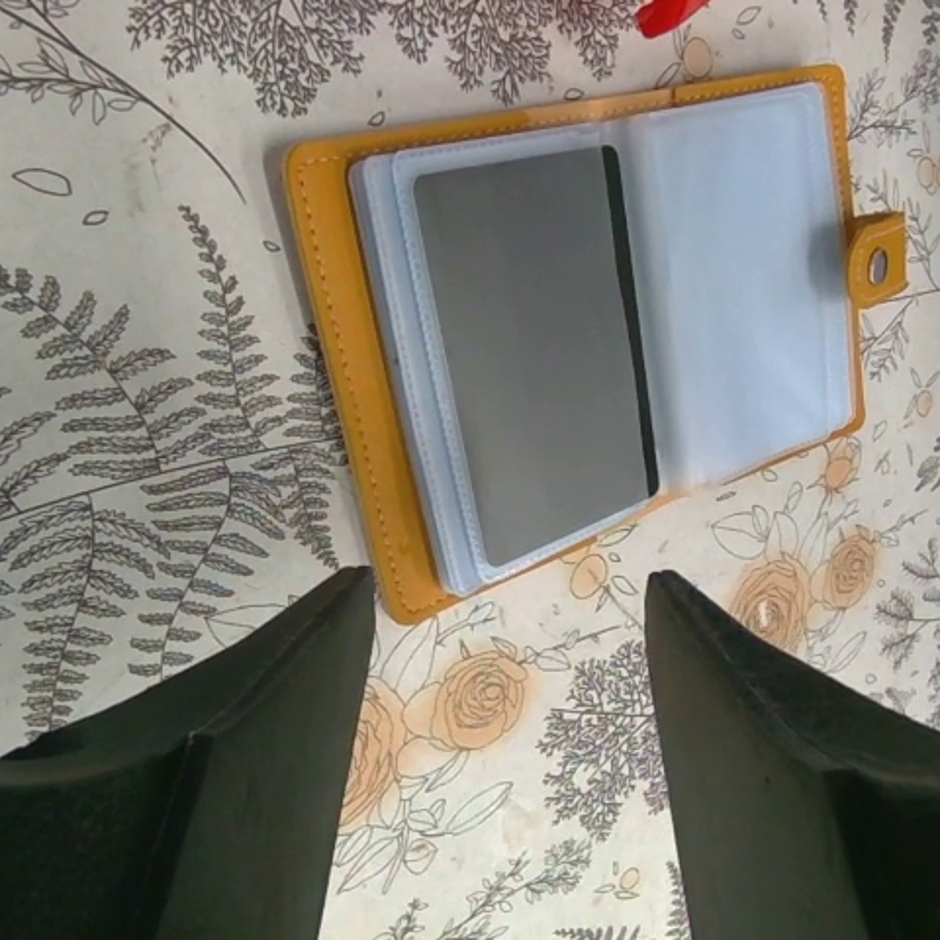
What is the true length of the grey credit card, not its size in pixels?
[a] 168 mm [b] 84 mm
b
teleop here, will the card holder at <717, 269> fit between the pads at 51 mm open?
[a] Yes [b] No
b
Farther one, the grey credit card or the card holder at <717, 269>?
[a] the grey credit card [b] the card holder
b
